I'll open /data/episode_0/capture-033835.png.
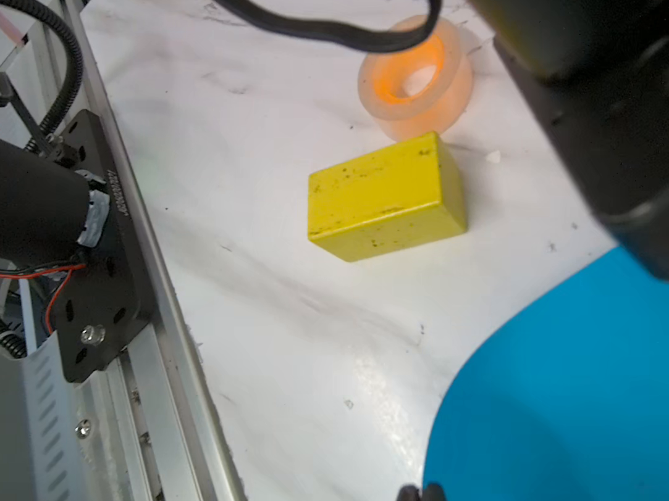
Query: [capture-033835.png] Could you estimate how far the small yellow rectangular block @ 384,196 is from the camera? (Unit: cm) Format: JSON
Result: {"answer_cm": 15.8}
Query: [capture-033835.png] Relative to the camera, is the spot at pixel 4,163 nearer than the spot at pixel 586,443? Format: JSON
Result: {"answer": false}
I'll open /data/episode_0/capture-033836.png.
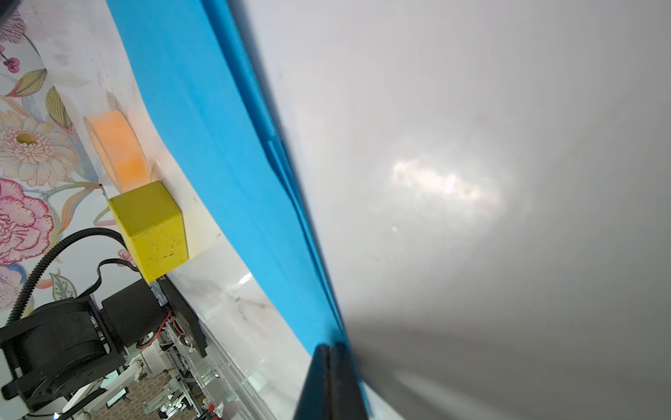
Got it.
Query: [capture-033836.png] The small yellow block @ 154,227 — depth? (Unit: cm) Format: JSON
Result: {"answer_cm": 16.4}
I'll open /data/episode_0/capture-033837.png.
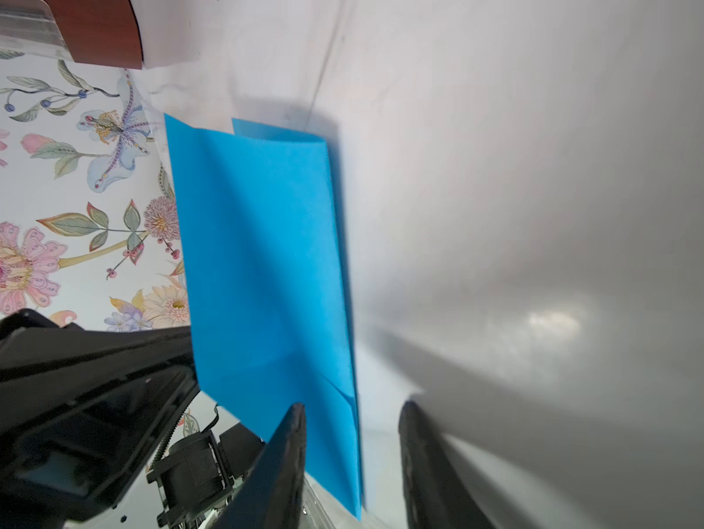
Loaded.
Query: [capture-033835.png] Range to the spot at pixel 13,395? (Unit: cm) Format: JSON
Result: {"answer_cm": 31.5}
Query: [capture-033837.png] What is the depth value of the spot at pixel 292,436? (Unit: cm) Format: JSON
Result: {"answer_cm": 7.9}
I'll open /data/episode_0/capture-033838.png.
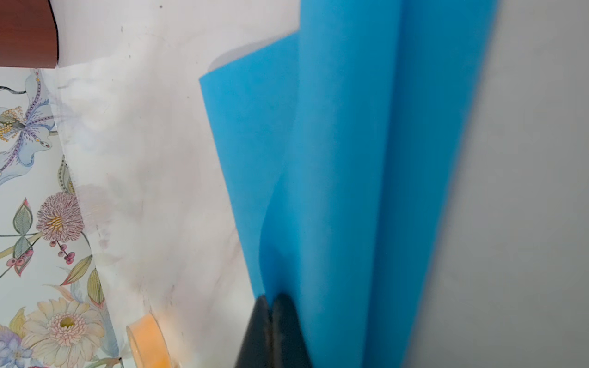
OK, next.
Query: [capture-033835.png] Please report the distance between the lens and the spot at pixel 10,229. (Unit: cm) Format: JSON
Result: {"answer_cm": 27.1}
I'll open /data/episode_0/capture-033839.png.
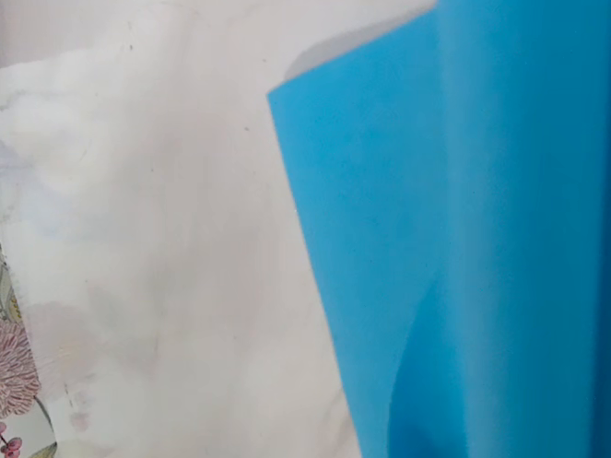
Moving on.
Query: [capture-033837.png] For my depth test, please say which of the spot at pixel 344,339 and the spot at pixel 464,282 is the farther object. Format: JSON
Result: {"answer": "spot at pixel 344,339"}
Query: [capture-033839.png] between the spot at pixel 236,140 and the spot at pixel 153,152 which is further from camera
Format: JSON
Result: {"answer": "spot at pixel 153,152"}
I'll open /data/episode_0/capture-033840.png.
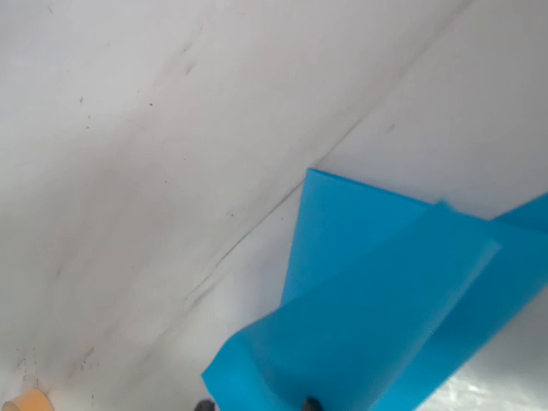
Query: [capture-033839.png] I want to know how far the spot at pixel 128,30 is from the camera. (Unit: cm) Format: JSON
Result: {"answer_cm": 16.5}
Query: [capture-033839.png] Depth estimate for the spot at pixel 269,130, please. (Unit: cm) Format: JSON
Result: {"answer_cm": 11.1}
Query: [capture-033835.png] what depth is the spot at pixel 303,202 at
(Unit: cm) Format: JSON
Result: {"answer_cm": 22.3}
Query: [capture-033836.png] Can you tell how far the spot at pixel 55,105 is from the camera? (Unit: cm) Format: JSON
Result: {"answer_cm": 47.2}
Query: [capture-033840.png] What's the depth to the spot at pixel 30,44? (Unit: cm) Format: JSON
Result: {"answer_cm": 20.6}
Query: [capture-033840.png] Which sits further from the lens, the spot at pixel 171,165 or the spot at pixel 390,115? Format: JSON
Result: {"answer": "spot at pixel 171,165"}
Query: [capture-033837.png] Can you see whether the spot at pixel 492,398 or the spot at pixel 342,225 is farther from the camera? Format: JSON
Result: {"answer": "spot at pixel 342,225"}
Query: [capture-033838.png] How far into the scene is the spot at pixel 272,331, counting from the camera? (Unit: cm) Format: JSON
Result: {"answer_cm": 8.2}
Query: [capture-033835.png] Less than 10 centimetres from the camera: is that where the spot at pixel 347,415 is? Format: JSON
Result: {"answer": false}
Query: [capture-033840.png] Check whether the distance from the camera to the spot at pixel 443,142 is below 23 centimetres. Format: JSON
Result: {"answer": true}
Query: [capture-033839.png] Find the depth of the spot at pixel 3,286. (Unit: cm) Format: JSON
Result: {"answer_cm": 67.5}
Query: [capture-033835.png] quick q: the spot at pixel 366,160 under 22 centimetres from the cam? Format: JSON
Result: {"answer": true}
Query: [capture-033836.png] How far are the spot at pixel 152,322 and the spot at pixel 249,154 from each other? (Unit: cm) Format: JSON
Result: {"answer_cm": 37.2}
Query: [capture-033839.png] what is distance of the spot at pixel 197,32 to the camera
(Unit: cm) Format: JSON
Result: {"answer_cm": 12.8}
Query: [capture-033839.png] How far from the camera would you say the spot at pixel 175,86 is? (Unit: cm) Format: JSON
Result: {"answer_cm": 14.5}
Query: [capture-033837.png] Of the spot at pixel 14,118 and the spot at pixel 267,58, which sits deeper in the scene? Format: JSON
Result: {"answer": "spot at pixel 14,118"}
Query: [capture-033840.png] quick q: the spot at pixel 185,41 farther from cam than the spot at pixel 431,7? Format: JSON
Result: {"answer": true}
